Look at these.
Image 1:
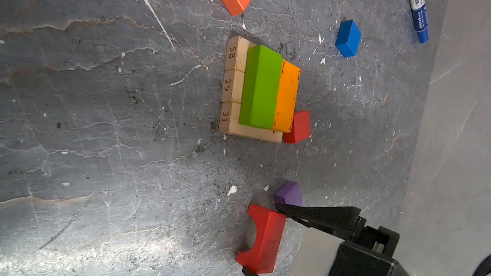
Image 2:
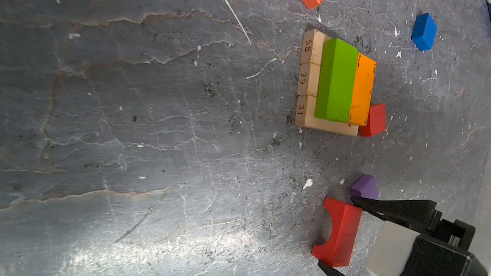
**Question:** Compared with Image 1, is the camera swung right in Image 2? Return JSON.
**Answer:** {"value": "no"}

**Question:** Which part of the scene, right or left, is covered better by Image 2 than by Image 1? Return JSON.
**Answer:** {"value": "left"}

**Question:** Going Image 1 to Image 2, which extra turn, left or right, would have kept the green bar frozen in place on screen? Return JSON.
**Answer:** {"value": "right"}

